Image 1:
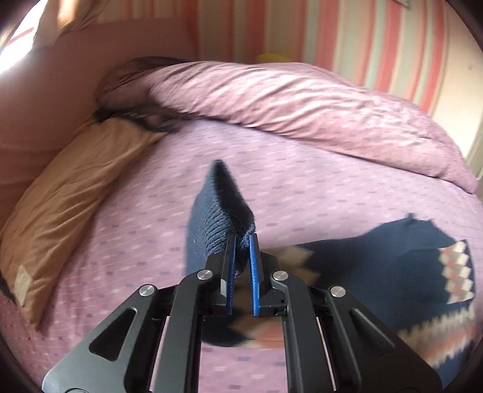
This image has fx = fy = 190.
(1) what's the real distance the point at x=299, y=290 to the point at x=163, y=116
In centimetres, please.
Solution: 72.3 centimetres
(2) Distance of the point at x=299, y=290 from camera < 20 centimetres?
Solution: Yes.
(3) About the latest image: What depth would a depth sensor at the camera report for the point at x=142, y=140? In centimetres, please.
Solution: Around 50.1 centimetres.
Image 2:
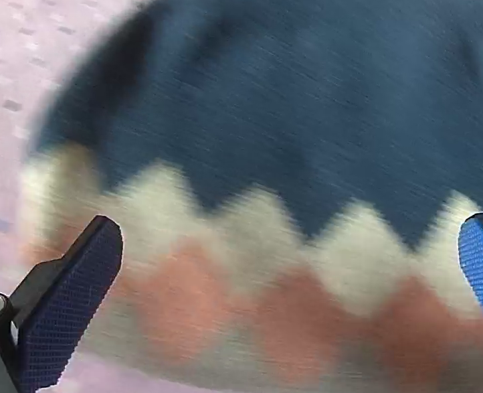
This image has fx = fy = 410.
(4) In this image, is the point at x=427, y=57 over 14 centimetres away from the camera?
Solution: Yes.
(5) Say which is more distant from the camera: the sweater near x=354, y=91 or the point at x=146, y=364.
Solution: My answer is the sweater near x=354, y=91.
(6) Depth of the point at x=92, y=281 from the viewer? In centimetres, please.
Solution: Its depth is about 10.0 centimetres.
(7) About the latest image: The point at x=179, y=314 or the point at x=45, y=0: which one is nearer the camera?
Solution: It's the point at x=179, y=314.
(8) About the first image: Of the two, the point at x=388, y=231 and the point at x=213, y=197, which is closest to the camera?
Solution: The point at x=213, y=197 is in front.
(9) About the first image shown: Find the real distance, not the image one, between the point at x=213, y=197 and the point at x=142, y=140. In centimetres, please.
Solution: Estimated: 47.9 centimetres.
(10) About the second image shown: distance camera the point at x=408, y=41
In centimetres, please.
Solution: Close to 22.2 centimetres.
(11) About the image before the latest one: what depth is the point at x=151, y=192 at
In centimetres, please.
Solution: Approximately 39.7 centimetres.
